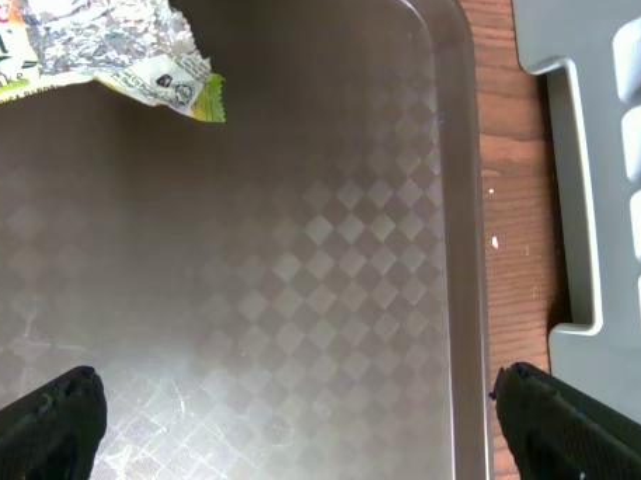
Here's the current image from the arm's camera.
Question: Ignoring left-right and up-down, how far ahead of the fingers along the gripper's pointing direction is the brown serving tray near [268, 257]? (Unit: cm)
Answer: Close to 12.5 centimeters.

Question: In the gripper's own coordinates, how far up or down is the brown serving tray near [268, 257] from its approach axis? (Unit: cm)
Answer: Move 4.0 centimeters down.

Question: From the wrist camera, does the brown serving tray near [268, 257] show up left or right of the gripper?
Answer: Left, I think.

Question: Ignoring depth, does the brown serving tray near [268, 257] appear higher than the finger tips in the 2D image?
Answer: Yes.

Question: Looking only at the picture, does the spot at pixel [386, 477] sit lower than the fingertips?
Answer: Yes.

